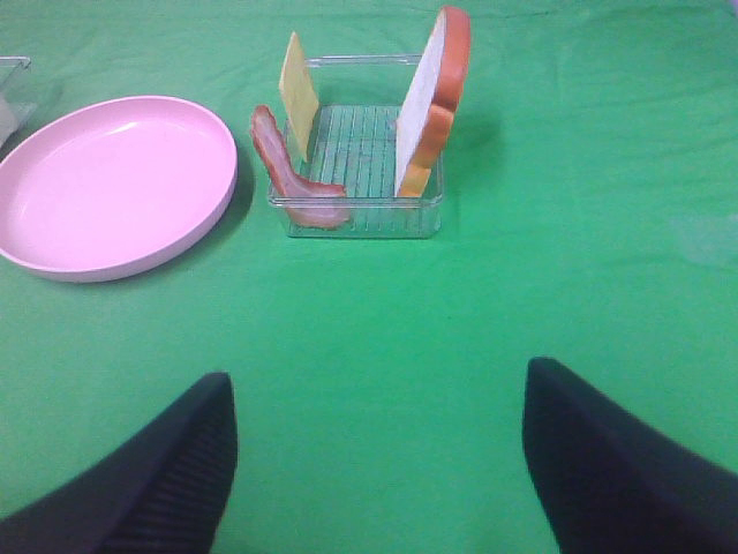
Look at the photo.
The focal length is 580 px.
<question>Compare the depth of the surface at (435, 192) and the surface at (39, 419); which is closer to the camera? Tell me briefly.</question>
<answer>The closer one is the surface at (39, 419).</answer>
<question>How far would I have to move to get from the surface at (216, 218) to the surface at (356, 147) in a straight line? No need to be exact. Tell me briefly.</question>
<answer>150 millimetres or so.</answer>
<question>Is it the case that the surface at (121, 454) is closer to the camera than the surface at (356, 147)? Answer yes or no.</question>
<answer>Yes</answer>
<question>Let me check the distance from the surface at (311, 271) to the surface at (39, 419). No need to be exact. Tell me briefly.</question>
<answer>About 205 millimetres, straight-line.</answer>
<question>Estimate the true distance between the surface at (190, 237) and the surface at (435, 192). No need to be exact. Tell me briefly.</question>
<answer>Around 193 millimetres, point to point.</answer>
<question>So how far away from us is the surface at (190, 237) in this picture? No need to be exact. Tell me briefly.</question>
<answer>443 millimetres, roughly.</answer>
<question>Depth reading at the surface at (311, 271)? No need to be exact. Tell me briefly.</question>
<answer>Estimated at 443 millimetres.</answer>
